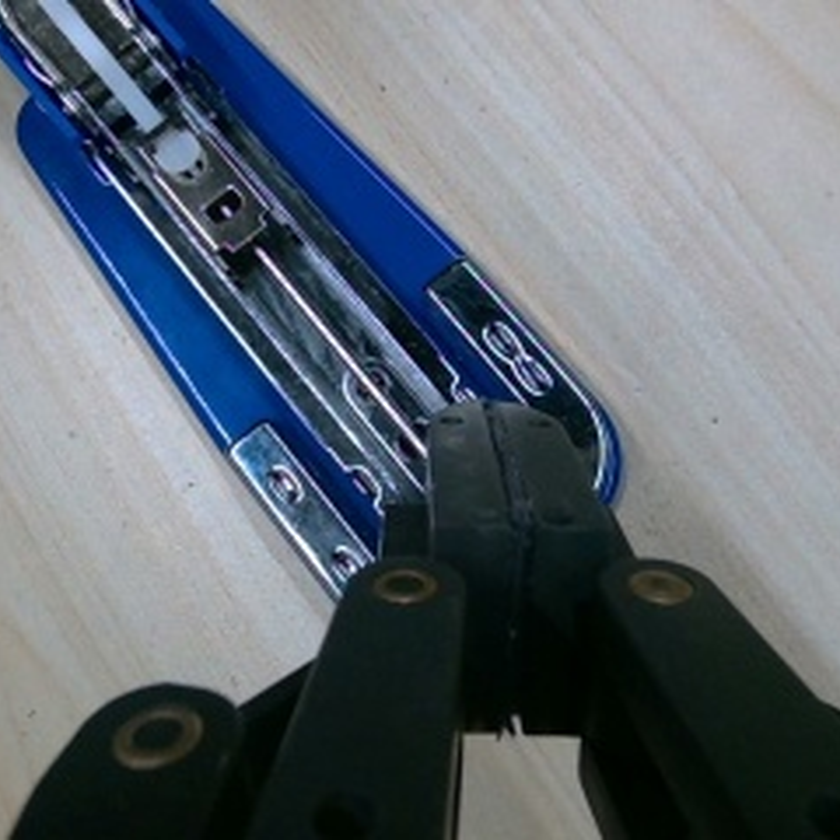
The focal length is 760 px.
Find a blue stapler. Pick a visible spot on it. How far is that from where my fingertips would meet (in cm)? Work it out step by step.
Where the fingertips would meet: pixel (482, 463), depth: about 11.2 cm
Blue stapler: pixel (327, 323), depth: about 13.2 cm
Ahead = object depth - fingertip depth = 13.2 - 11.2 = 2.0 cm
Right of the fingertips: about -2.5 cm
Down from the fingertips: about -2.3 cm
Distance = sqrt(ahead^2 + right^2 + down^2) = sqrt(2.0^2 + (-2.5)^2 + (-2.3)^2) = 3.9 cm
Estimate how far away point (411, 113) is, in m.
0.152
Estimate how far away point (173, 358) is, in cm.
13.8
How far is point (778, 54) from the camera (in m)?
0.146
